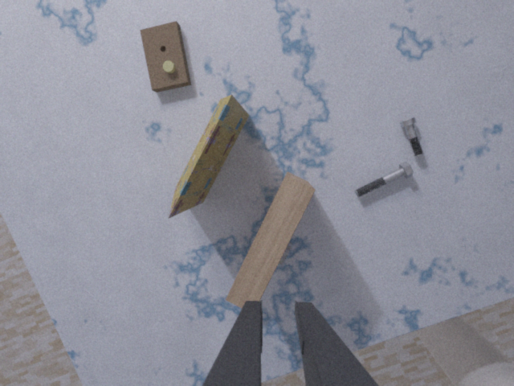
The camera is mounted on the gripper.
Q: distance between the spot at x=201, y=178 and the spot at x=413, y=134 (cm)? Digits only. 23
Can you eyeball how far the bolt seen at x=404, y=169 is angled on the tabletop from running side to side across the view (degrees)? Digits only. 27
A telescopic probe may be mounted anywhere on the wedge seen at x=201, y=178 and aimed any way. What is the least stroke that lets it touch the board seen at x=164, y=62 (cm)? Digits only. 4
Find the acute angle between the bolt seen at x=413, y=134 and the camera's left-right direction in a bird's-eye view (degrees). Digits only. 70
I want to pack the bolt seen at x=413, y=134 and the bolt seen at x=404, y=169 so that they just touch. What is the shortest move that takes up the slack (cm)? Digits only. 1
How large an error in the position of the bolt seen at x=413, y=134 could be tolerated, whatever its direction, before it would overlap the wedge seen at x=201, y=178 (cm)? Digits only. 17
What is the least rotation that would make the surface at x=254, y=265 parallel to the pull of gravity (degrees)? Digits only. 90
